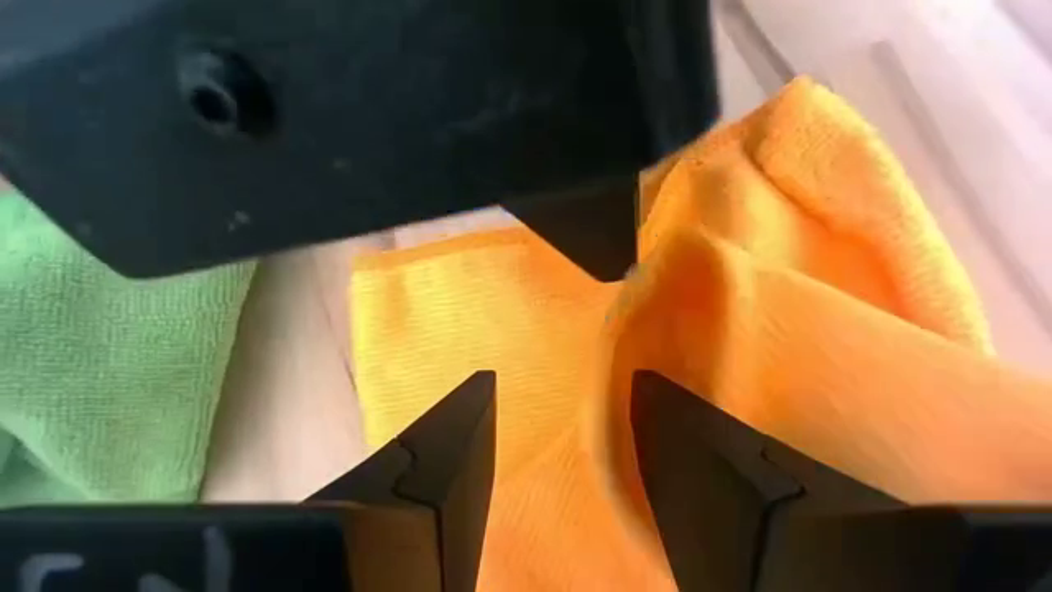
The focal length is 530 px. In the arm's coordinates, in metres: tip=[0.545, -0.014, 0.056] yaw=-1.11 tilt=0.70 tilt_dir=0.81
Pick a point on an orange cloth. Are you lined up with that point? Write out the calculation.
Orange cloth: at (794, 303)
Where the gripper would land, going straight down: (571, 389)
Gap right in the image ~ 0.050 m
Gap up in the image ~ 0.023 m
Image right, in the arm's axes = (cos(yaw), sin(yaw)) = (cos(-1.11), sin(-1.11)) = (0.445, -0.896)
Image up, in the arm's axes = (-sin(yaw), cos(yaw)) = (0.896, 0.445)
Move = gap right * image right + gap up * image up = 0.050 * (0.445, -0.896) + 0.023 * (0.896, 0.445) = (0.043, -0.035) m
Goal = tip + move = (0.545, -0.014) + (0.043, -0.035) = (0.588, -0.049) m
Length of the move = sqrt(0.043**2 + (-0.035)**2) = 0.055 m
Lined up (within 0.02 m)? 0.055 >= 0.02, so no
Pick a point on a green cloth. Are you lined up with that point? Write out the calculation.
Green cloth: at (115, 342)
Where the gripper would land, going straight down: (571, 389)
Gap right in the image ~ -0.143 m
Gap up in the image ~ 0.021 m
Image right, in the arm's axes = (cos(yaw), sin(yaw)) = (cos(-1.11), sin(-1.11)) = (0.445, -0.896)
Image up, in the arm's axes = (-sin(yaw), cos(yaw)) = (0.896, 0.445)
Move = gap right * image right + gap up * image up = -0.143 * (0.445, -0.896) + 0.021 * (0.896, 0.445) = (-0.045, 0.137) m
Goal = tip + move = (0.545, -0.014) + (-0.045, 0.137) = (0.500, 0.123) m
Length of the move = sqrt((-0.045)**2 + 0.137**2) = 0.144 m
Lined up (within 0.02 m)? 0.144 >= 0.02, so no
